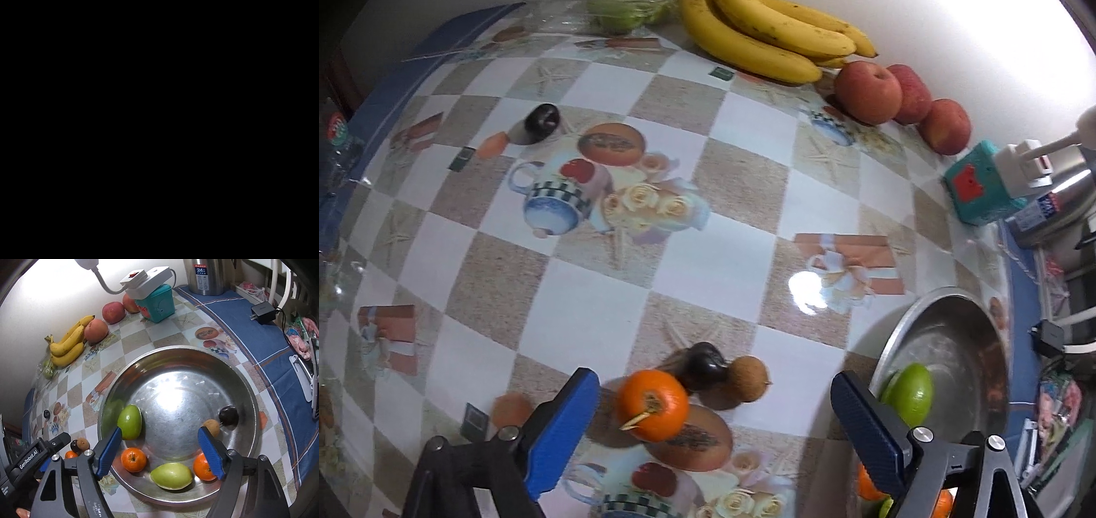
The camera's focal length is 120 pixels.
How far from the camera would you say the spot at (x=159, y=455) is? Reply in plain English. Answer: The spot at (x=159, y=455) sits about 6.7 inches away.
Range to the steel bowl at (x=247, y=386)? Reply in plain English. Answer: 5.3 inches.
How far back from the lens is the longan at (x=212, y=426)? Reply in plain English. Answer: Approximately 5.5 inches.
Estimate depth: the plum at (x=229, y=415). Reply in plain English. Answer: 5.7 inches, roughly.
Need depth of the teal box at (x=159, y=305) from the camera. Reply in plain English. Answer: 8.8 inches, roughly.
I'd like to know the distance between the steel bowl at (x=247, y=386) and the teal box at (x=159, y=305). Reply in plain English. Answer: Best guess: 9.6 inches.
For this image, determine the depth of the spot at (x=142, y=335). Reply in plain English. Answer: 10.3 inches.
